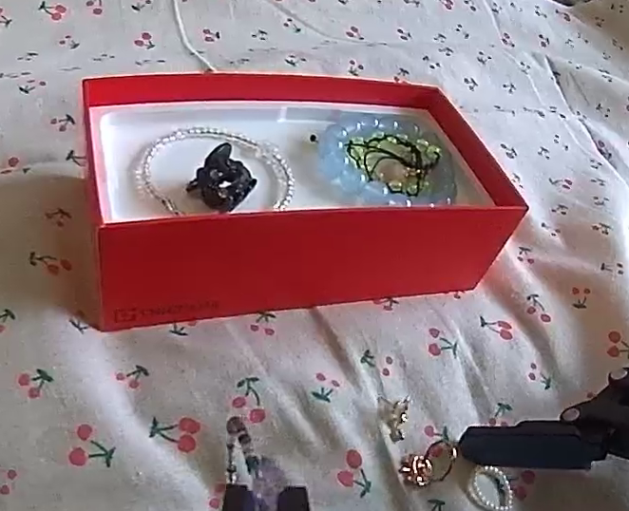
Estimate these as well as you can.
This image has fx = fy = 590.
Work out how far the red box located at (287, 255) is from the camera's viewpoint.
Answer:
21.7 centimeters
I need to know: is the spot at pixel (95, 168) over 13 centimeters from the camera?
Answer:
yes
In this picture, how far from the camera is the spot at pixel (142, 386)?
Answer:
20.3 centimeters
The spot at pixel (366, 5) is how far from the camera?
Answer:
43.7 centimeters
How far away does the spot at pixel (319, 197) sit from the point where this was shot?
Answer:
24.4 centimeters
